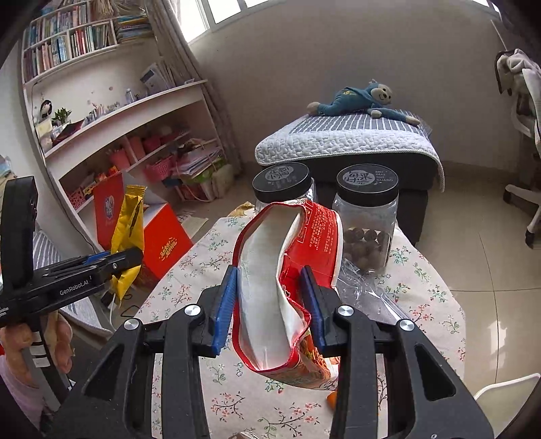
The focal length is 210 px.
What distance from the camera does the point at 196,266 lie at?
44.9 centimetres

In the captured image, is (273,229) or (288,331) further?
(273,229)

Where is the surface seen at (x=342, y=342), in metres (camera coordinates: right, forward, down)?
(0.026, 0.064, 0.044)

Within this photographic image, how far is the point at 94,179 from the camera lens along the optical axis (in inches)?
31.42

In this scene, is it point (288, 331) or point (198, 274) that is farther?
point (198, 274)

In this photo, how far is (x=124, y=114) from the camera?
662 millimetres

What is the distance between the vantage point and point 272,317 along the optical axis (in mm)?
98

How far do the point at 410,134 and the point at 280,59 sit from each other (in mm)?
840

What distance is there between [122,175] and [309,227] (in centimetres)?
68.7

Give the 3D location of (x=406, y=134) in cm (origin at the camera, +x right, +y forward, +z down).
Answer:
(35.9, 43.2, -22.8)

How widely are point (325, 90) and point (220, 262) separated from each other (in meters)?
0.98

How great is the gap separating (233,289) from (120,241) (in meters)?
0.16

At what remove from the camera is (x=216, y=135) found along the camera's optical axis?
48.81 inches

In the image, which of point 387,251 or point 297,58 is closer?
point 387,251

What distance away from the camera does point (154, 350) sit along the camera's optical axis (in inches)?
2.49

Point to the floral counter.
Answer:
(203,260)

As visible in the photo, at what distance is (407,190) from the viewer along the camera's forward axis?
0.48m

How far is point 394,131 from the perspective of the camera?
0.46 metres
